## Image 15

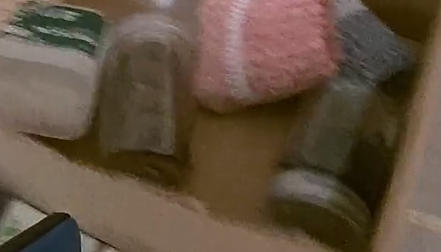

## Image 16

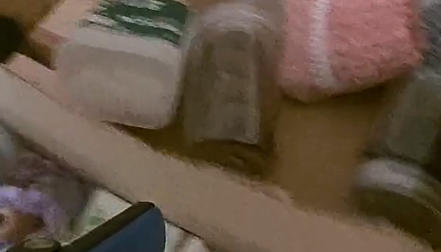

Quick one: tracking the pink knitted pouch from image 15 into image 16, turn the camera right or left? right
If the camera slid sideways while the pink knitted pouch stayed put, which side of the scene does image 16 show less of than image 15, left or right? right
